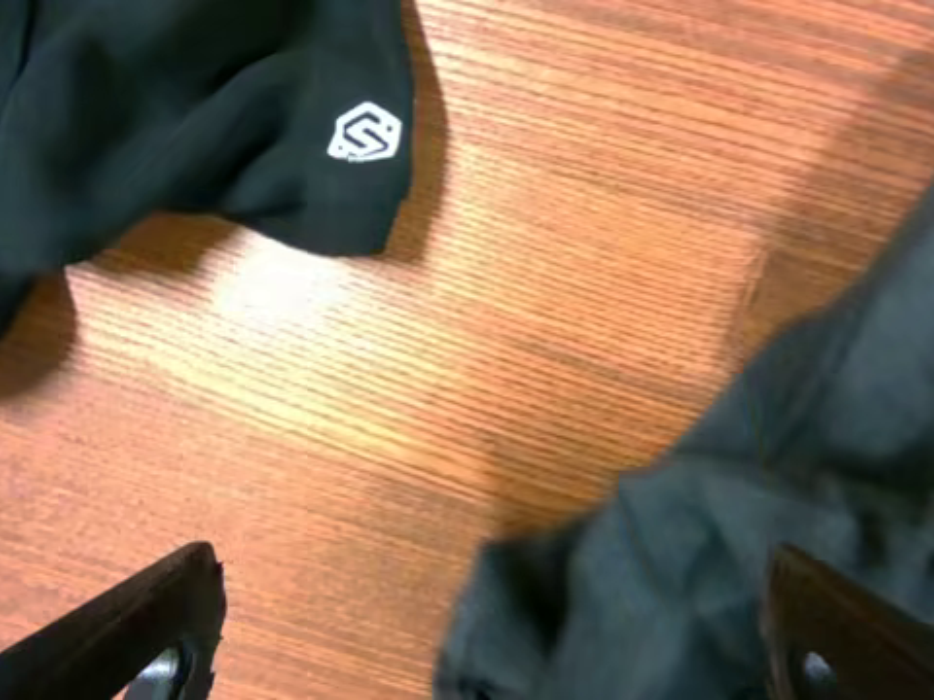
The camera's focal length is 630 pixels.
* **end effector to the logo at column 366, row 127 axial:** 10.1 centimeters
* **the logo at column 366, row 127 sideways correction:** 3.2 centimeters left
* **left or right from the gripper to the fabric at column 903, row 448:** Right
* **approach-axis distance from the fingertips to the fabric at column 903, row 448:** 7.6 centimeters
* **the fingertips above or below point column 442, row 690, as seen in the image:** Above
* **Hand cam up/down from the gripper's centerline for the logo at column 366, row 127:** Up
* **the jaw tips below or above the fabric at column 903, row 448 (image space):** Below
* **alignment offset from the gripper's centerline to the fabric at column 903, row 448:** 11.6 centimeters right and 3.0 centimeters down
